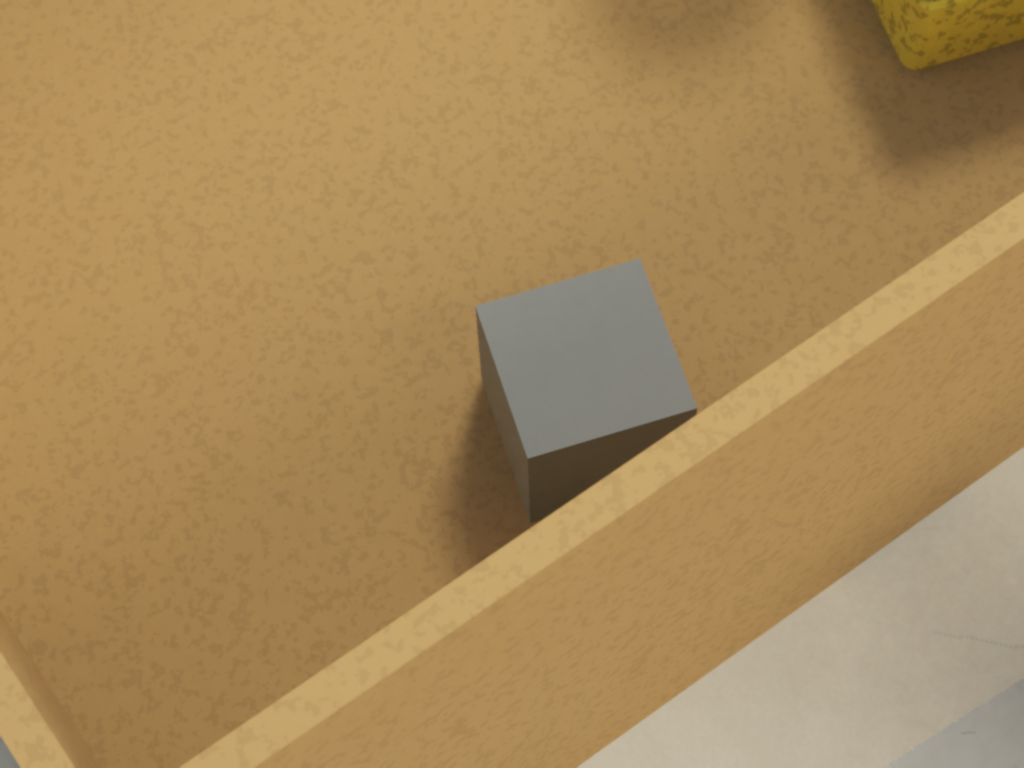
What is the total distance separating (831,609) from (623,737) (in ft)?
0.156

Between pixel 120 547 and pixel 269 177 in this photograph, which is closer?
pixel 120 547

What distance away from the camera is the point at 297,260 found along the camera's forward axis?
44.4 cm

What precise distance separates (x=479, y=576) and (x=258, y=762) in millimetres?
38

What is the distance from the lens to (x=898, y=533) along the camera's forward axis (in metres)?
0.417

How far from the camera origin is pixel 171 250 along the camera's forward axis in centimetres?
44.6

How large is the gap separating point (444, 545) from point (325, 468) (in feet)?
0.094

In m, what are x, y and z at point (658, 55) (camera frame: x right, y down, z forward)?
(0.032, -0.071, 0.463)

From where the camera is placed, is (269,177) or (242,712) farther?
(269,177)

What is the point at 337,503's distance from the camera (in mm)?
421

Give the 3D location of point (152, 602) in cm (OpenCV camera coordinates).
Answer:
(-6.9, 4.2, 41.4)

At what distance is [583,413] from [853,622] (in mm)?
69

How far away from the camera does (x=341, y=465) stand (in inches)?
16.72

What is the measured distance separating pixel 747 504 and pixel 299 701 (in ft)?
0.271

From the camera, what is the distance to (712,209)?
447 mm

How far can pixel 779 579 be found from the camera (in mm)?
384

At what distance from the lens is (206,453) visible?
0.426 meters

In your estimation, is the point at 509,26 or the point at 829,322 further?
the point at 509,26

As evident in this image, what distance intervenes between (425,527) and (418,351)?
0.125 ft

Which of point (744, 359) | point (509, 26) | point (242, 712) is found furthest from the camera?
point (509, 26)

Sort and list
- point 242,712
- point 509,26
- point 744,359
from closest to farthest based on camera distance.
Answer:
point 242,712, point 744,359, point 509,26

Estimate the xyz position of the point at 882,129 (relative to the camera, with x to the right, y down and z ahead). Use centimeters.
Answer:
(7.8, -5.4, 45.4)

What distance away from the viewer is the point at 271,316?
439 millimetres
